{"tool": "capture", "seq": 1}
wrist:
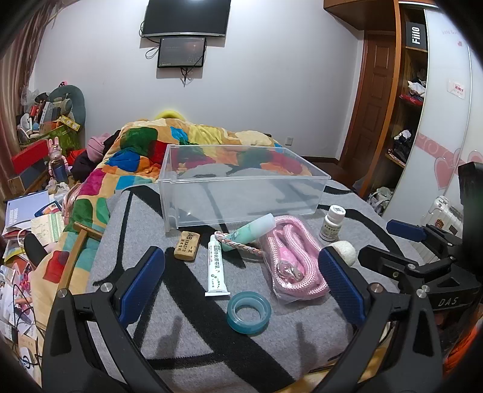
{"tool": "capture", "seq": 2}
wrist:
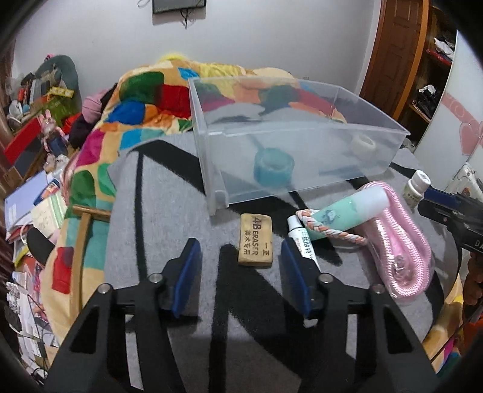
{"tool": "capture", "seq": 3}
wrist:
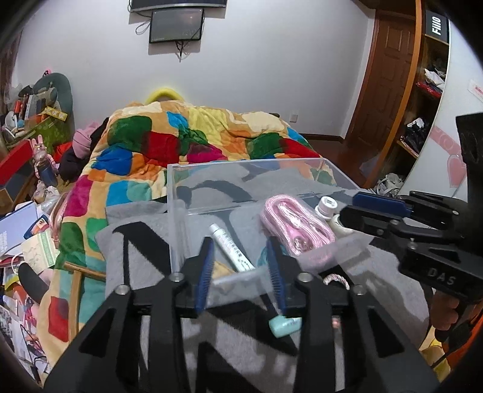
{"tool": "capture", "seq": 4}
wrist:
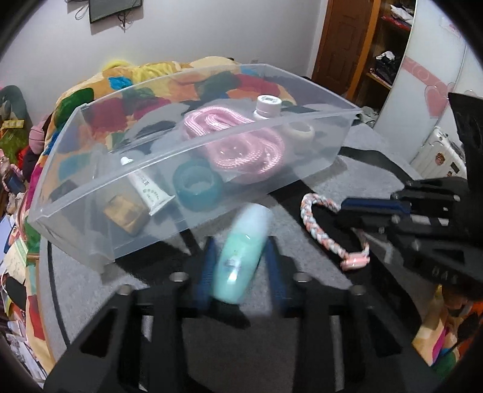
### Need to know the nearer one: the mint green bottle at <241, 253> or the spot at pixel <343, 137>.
Closer: the mint green bottle at <241, 253>

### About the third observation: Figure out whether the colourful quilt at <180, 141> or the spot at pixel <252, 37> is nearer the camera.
That would be the colourful quilt at <180, 141>.

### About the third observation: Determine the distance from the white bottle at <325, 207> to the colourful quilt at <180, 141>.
Around 21.7 inches.

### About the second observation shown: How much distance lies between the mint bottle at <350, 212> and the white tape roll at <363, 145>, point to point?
~3.1 inches

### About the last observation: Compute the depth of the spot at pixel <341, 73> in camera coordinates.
Close to 59.9 inches.

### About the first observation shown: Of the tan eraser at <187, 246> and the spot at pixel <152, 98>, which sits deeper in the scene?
The spot at pixel <152, 98> is deeper.

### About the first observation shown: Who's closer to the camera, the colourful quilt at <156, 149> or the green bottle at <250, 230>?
Going with the green bottle.

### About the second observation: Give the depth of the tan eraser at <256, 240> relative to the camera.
Maybe 5.0 inches.

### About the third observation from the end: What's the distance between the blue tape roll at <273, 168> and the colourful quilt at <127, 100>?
approx 22.8 inches

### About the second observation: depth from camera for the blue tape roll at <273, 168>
It's roughly 5.5 inches from the lens.

